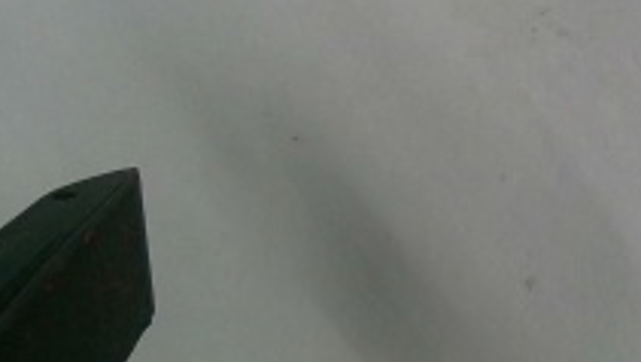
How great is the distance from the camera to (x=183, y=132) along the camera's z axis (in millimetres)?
149

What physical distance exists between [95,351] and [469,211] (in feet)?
0.28

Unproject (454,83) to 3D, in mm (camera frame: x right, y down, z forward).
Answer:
(29, -21, 140)

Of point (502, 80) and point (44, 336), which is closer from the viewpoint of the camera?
point (44, 336)

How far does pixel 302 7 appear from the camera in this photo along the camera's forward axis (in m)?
0.14

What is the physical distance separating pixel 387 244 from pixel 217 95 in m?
0.05

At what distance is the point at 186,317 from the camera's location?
0.498 feet

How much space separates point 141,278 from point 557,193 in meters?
0.09

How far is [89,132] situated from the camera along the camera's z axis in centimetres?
15.2

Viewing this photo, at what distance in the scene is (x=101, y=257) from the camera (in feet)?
0.27

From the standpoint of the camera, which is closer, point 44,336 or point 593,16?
point 44,336

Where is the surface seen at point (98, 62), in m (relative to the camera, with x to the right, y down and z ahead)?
(-0.049, -0.026, 0.150)

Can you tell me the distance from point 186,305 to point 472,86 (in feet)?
0.26

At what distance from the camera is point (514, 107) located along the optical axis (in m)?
0.14

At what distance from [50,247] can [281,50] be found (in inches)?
3.24

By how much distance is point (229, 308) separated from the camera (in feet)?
0.49

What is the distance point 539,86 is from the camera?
0.452 feet

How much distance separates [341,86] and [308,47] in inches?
0.45

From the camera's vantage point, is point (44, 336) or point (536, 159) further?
point (536, 159)

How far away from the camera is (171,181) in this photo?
15.0 cm

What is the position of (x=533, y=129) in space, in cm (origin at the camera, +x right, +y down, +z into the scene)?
(4.6, -1.1, 13.8)
